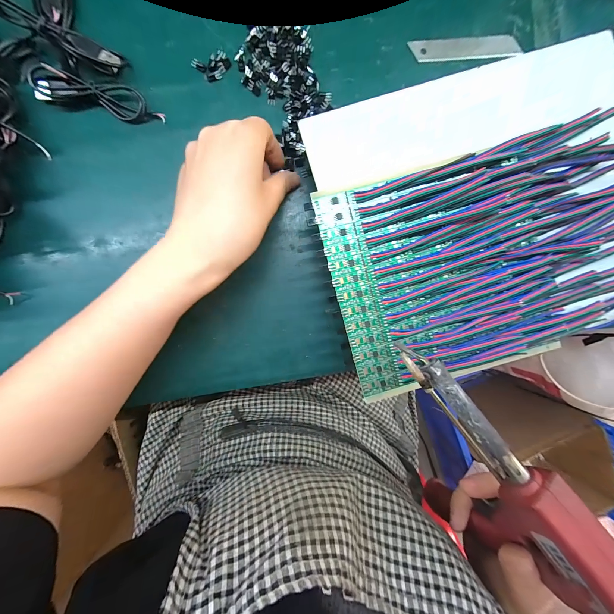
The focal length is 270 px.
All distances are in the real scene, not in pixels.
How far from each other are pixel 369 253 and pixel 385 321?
5.4cm

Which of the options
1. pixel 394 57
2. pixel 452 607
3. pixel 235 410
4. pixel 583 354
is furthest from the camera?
pixel 583 354

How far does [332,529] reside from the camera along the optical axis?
15.7cm

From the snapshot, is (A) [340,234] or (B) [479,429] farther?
(A) [340,234]

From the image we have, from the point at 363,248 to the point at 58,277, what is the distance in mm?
263

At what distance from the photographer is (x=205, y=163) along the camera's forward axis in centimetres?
16.9

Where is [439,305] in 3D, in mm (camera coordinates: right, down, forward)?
(104, -1, 211)

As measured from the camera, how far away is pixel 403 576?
17.0cm

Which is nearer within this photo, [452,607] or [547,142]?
[452,607]

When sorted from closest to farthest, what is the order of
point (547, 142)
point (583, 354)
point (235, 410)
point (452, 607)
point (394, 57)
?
point (452, 607), point (547, 142), point (394, 57), point (235, 410), point (583, 354)

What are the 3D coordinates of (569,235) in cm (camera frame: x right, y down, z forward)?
(19.7, -5.4, 20.2)

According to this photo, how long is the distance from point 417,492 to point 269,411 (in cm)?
21.4

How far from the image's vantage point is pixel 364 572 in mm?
161

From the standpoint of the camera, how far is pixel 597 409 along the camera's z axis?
1.630 ft

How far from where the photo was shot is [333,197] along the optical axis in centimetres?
20.3

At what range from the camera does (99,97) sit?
218mm

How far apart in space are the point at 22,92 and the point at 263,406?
352 mm

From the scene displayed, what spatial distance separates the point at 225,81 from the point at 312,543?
1.115ft

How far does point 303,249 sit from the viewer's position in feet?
0.787

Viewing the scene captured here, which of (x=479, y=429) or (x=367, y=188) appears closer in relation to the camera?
(x=479, y=429)

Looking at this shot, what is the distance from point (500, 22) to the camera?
238 mm

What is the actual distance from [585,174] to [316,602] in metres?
0.334

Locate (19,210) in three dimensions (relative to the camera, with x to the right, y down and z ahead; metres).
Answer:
(-0.236, -0.080, 0.222)
